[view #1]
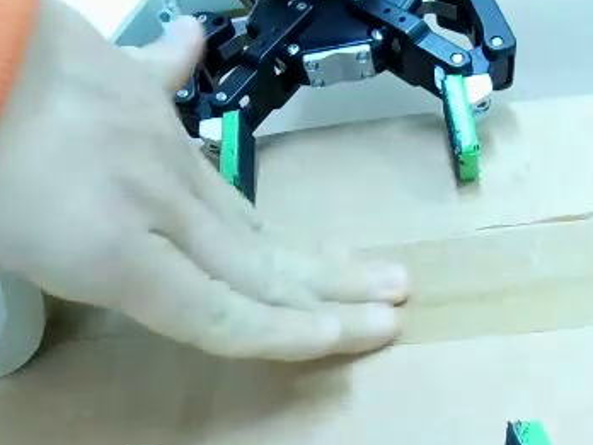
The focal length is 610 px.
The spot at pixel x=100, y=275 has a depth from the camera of 5 inches.
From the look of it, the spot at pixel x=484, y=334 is 7 inches from the camera.
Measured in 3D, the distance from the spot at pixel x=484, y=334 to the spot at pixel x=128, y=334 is 5 inches.
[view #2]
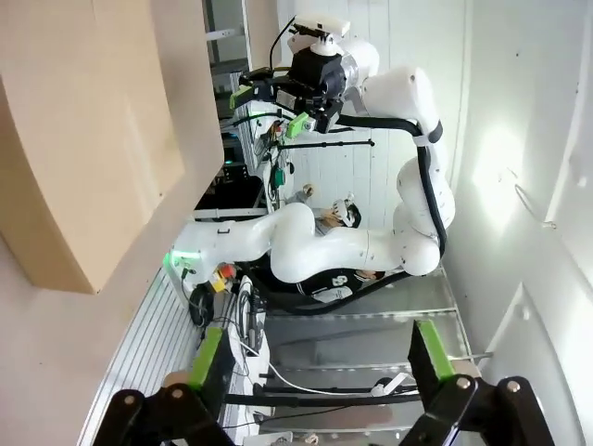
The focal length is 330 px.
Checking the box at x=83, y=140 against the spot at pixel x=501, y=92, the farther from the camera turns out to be the spot at pixel x=501, y=92.
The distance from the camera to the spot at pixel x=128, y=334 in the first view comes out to 8 inches.
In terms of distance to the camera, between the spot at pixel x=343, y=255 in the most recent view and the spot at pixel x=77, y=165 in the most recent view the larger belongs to the spot at pixel x=343, y=255 in the most recent view.
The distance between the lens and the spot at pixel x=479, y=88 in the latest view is 102 inches.
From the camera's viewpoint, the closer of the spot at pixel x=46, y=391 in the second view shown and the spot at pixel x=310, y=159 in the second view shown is the spot at pixel x=46, y=391 in the second view shown.
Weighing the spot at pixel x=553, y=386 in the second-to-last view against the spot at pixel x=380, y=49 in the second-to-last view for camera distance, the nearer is the spot at pixel x=553, y=386 in the second-to-last view.
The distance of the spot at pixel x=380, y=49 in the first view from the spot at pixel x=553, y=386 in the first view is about 6 inches.
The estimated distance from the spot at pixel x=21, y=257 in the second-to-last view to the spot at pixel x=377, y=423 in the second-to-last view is 4 inches.
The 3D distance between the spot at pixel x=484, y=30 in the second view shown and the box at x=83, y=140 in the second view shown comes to 125 inches.
